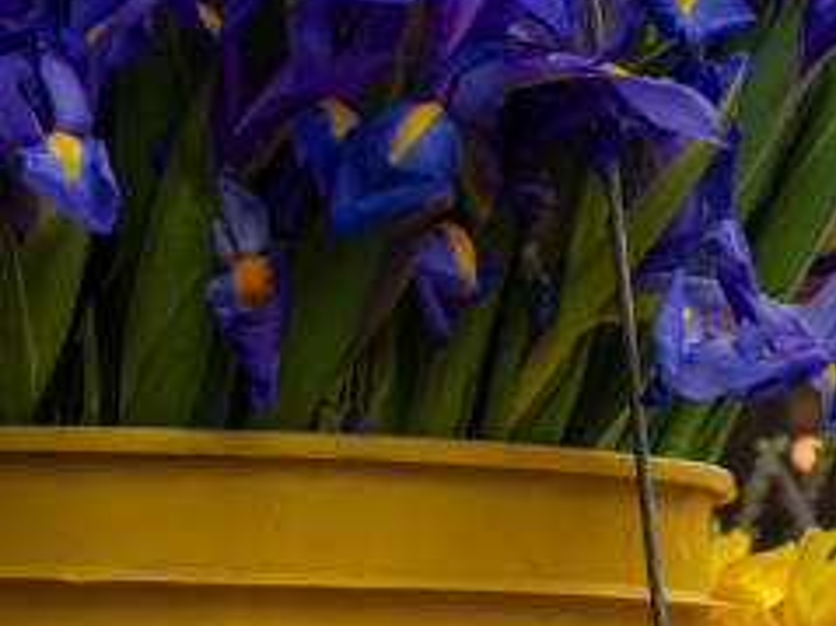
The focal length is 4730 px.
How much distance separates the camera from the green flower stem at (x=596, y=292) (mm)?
Approximately 1225 millimeters.
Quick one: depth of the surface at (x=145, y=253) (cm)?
The depth is 120 centimeters.
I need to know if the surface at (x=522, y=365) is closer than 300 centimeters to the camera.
yes
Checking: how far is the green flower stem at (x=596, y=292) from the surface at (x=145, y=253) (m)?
They're about 0.12 meters apart.
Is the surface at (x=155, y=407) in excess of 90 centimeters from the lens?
yes
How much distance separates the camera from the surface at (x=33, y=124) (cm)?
Somewhere near 116 centimeters.
